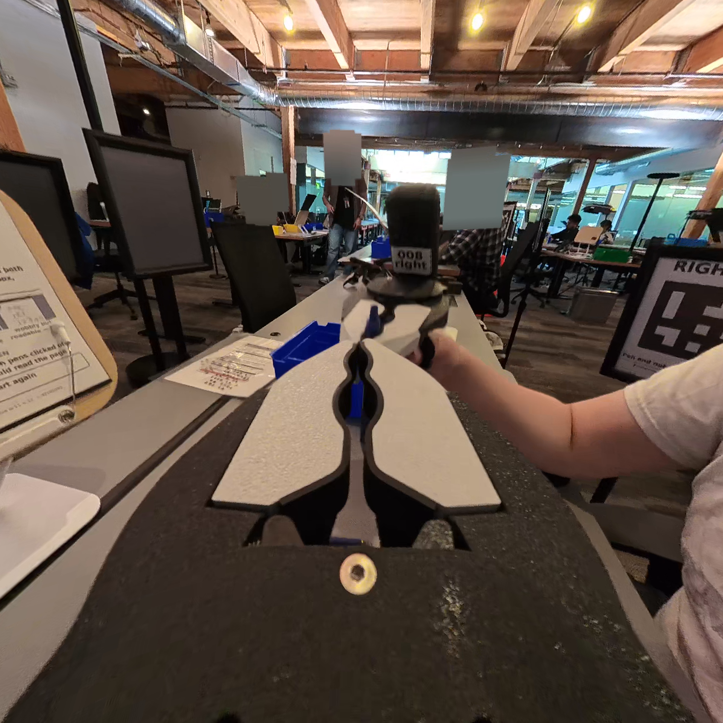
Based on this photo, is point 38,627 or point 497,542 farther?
point 38,627

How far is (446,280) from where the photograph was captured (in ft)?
5.655

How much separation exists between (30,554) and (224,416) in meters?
0.259

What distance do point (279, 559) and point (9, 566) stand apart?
42.5 centimetres

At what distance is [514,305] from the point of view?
4.193 m

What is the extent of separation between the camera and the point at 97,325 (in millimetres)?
2614

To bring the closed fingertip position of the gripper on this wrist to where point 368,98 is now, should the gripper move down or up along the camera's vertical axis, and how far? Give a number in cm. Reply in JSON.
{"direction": "up", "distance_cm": 417.1}

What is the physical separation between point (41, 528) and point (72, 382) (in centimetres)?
17.2

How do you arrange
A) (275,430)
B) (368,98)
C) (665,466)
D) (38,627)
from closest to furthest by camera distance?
(275,430) < (38,627) < (665,466) < (368,98)

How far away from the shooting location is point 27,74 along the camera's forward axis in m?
3.279

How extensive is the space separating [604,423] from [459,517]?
0.440m

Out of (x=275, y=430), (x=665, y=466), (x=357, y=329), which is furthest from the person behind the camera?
(x=665, y=466)

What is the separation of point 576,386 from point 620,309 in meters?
3.300

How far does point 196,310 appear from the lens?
316.1 cm

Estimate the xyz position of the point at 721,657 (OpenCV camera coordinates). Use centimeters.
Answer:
(32.6, 26.9, 27.5)

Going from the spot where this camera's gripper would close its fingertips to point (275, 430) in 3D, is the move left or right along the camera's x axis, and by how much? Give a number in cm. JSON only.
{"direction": "left", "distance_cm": 2.2}

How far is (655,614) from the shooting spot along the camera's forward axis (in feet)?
1.326

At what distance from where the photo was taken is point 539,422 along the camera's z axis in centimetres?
40.0

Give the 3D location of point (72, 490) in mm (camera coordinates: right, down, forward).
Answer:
(-347, 155, 365)

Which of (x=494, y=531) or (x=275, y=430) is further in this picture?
(x=275, y=430)

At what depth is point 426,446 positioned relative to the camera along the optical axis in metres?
0.078

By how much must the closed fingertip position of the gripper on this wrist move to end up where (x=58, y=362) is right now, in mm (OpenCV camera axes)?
(-292, 9, 149)

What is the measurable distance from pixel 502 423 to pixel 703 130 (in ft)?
23.493

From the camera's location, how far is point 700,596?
0.990ft

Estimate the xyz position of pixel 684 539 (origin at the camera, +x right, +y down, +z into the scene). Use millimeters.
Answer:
(356, 197, 335)

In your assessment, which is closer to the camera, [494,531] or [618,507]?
[494,531]

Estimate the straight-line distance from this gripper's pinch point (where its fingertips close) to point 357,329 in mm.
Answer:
85
